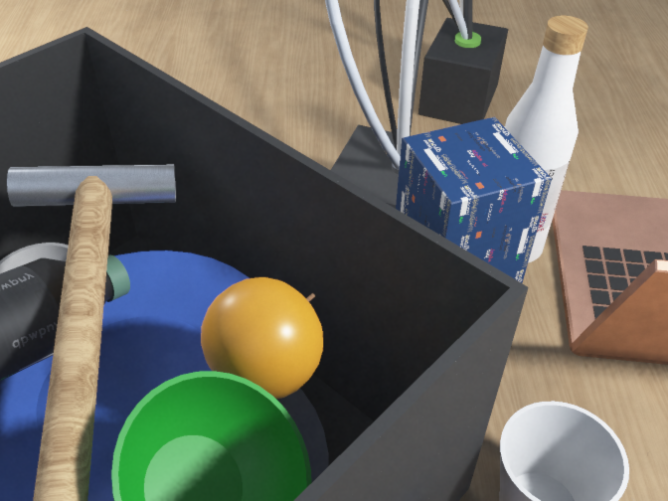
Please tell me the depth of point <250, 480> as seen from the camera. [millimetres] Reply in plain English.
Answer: The estimated depth of point <250, 480> from the camera is 391 millimetres.
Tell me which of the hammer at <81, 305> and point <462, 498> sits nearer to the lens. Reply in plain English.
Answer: In this photo, of the hammer at <81, 305> and point <462, 498>, the one closer to the camera is the hammer at <81, 305>.
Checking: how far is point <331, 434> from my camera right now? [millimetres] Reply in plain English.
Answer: Seen from the camera, point <331, 434> lies at a depth of 554 millimetres.
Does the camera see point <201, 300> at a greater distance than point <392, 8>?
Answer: no
